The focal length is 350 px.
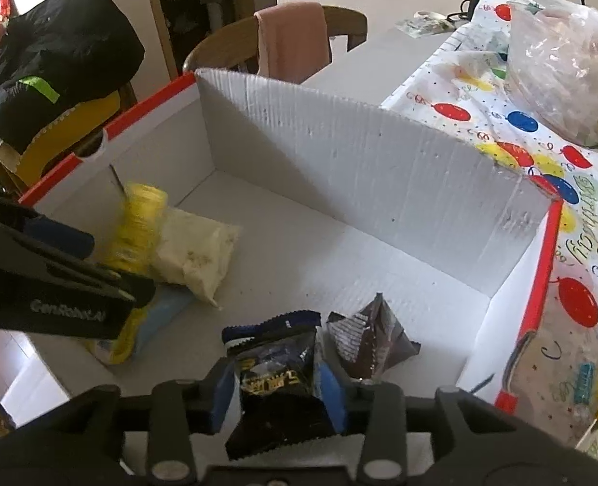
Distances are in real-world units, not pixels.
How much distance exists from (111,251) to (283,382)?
14.6 cm

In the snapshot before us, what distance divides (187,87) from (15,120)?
53.58 inches

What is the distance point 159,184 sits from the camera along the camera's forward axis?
28.1cm

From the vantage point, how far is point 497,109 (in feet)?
1.36

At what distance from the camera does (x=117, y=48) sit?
53.36 inches

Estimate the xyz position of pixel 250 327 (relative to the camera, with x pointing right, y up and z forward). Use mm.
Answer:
(-31, -53, 220)

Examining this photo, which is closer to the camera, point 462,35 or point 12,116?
point 462,35

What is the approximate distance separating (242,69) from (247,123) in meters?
0.45

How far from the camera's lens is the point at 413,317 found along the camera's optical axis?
0.23m

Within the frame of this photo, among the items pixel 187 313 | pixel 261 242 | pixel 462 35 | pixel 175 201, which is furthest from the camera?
pixel 462 35

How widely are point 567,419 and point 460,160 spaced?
195mm

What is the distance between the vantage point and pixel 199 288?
22.8 cm

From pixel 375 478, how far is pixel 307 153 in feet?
0.78

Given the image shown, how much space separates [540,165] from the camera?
34.5 cm

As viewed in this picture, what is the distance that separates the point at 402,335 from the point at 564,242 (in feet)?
0.70

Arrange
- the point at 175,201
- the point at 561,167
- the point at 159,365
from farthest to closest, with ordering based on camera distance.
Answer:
the point at 561,167, the point at 175,201, the point at 159,365

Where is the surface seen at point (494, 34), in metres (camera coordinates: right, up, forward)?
(0.411, 0.447, 0.581)

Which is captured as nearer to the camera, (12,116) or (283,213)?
(283,213)

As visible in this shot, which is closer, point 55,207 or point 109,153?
point 55,207

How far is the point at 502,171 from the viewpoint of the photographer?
0.18 metres

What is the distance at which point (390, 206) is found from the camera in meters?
0.25

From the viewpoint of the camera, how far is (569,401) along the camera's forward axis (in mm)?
187

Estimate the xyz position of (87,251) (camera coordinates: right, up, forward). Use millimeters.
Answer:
(-132, -3, 198)
